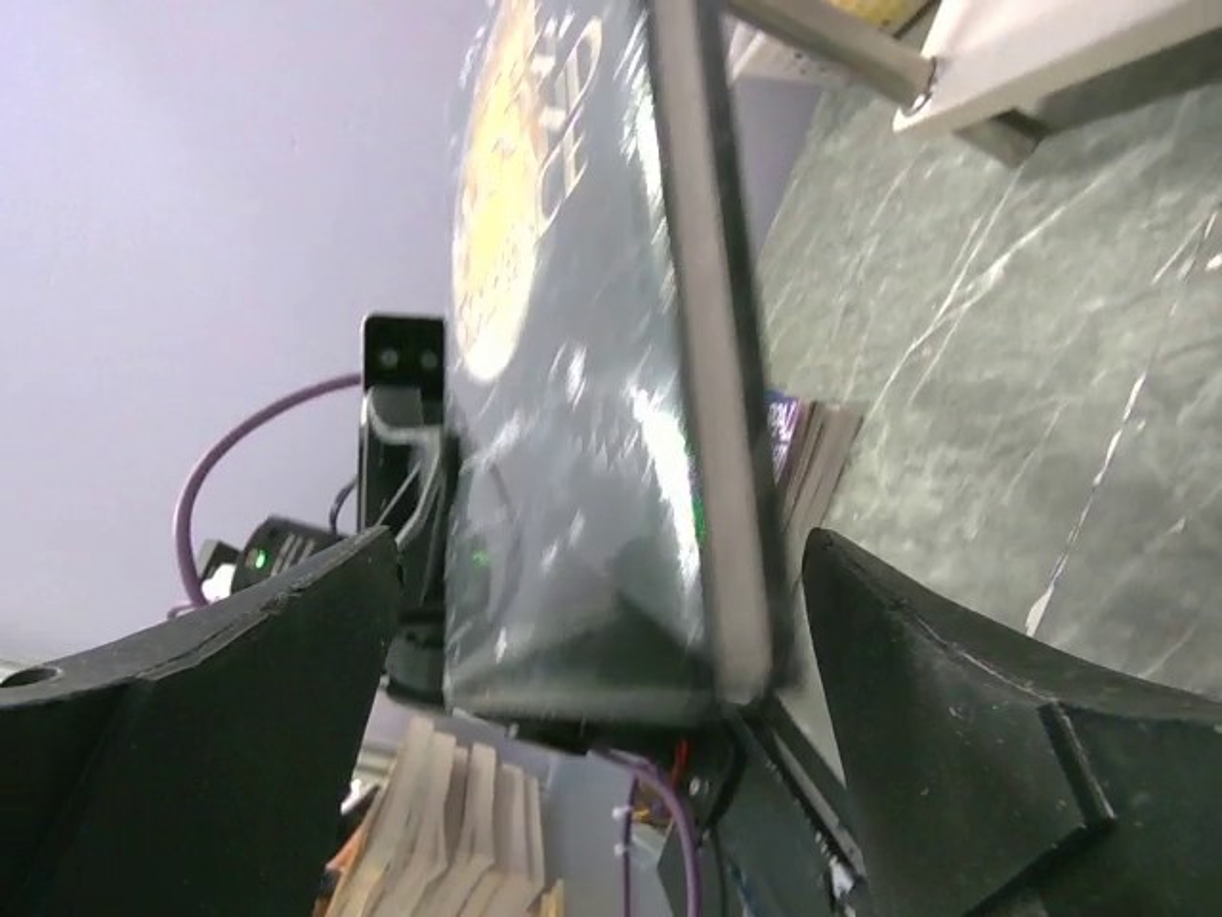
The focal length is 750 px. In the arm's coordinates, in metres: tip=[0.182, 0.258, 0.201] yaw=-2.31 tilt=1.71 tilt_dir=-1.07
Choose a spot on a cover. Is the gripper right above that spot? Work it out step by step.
Cover: at (592, 610)
Where the gripper would land: (599, 547)
Offset right in the picture ≈ 0.003 m
Offset up in the picture ≈ -0.022 m
Picture right, in the arm's axes = (cos(yaw), sin(yaw)) = (cos(-2.31), sin(-2.31)) = (-0.674, -0.739)
Picture up, in the arm's axes = (-sin(yaw), cos(yaw)) = (0.739, -0.674)
Move = offset right × picture right + offset up × picture up = 0.003 × (-0.674, -0.739) + (-0.022) × (0.739, -0.674) = (-0.018, 0.013) m
Goal = tip + move = (0.182, 0.258) + (-0.018, 0.013) = (0.164, 0.271) m
Length of the move = √((-0.018)² + 0.013²) = 0.022 m
Lined up (within 0.02 m)? 0.022 ≥ 0.02, so no
